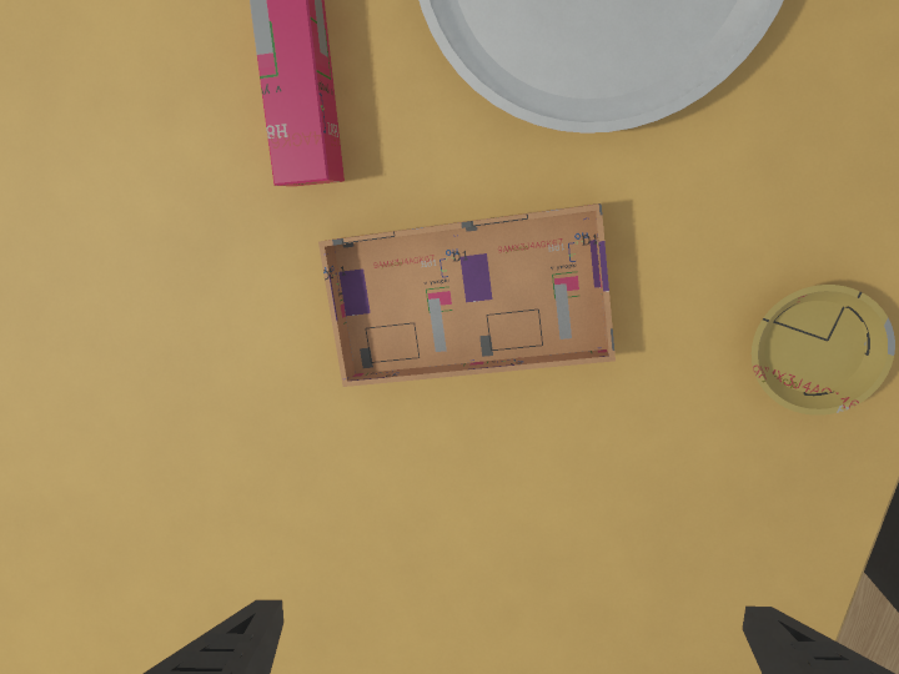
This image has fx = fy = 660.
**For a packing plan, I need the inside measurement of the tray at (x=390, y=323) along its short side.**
Approximately 2.4 inches.

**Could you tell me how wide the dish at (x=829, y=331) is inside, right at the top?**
Approximately 2.0 inches.

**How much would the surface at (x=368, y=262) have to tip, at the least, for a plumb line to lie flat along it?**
Approximately 90°.

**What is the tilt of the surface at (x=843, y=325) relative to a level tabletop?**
Approximately 0°.

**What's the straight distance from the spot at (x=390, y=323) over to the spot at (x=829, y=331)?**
Approximately 7.4 inches.

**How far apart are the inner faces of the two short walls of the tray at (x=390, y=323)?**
Approximately 4.6 inches.

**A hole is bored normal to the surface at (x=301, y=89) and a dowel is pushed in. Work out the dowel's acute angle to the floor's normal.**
Approximately 0°.

